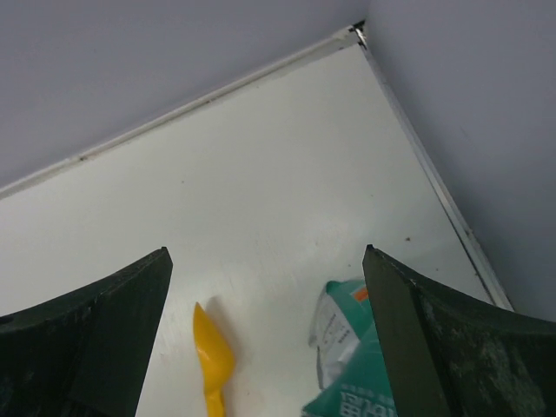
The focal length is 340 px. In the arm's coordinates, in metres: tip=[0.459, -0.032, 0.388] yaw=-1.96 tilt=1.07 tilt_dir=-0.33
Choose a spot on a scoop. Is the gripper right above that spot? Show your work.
Scoop: pixel (217, 360)
Spot straight below the gripper: (304, 272)
Error right in the image ≈ -0.115 m
Error up in the image ≈ -0.114 m
Image right, in the arm's axes = (cos(yaw), sin(yaw)) = (cos(-1.96), sin(-1.96)) = (-0.379, -0.925)
Image up, in the arm's axes = (-sin(yaw), cos(yaw)) = (0.925, -0.379)
Move = error right × image right + error up × image up = -0.115 × (-0.379, -0.925) + (-0.114) × (0.925, -0.379) = (-0.062, 0.150) m
Target = tip + move = (0.459, -0.032) + (-0.062, 0.150) = (0.397, 0.118) m
Length of the move = √((-0.062)² + 0.150²) = 0.162 m
Lined up (within 0.02 m)? 0.162 ≥ 0.02, so no
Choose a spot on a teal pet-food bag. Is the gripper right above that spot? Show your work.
Teal pet-food bag: pixel (354, 384)
Spot straight below the gripper: (304, 272)
Error right in the image ≈ 0.042 m
Error up in the image ≈ -0.074 m
Image right, in the arm's axes = (cos(yaw), sin(yaw)) = (cos(-1.96), sin(-1.96)) = (-0.379, -0.925)
Image up, in the arm's axes = (-sin(yaw), cos(yaw)) = (0.925, -0.379)
Move = error right × image right + error up × image up = 0.042 × (-0.379, -0.925) + (-0.074) × (0.925, -0.379) = (-0.084, -0.011) m
Target = tip + move = (0.459, -0.032) + (-0.084, -0.011) = (0.375, -0.043) m
Length of the move = √((-0.084)² + (-0.011)²) = 0.085 m
Lined up (within 0.02 m)? 0.085 ≥ 0.02, so no
